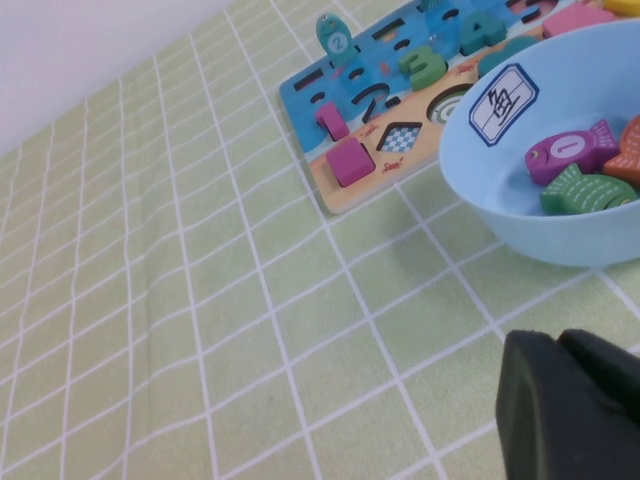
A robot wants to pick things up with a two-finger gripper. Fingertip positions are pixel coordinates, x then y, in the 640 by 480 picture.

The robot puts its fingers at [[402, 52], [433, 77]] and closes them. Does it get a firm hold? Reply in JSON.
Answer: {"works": false, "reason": "finger_hits_object"}

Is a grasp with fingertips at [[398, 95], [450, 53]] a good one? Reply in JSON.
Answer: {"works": true}

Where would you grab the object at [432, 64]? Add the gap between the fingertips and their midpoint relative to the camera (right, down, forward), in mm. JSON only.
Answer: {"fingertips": [[406, 102], [443, 47]], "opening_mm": 53, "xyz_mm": [68, -113, 402]}

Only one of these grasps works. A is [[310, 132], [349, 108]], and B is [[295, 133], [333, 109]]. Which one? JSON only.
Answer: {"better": "A", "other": "finger_hits_object"}

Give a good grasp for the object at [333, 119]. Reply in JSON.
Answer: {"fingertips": [[310, 143], [358, 113]]}

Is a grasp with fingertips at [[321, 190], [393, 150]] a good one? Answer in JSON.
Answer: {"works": true}

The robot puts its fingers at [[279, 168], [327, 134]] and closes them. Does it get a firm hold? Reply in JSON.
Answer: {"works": false, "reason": "misses"}

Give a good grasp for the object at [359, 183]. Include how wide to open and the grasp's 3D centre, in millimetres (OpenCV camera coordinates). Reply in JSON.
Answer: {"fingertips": [[323, 191], [390, 151]], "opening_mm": 47, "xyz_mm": [21, -46, 370]}

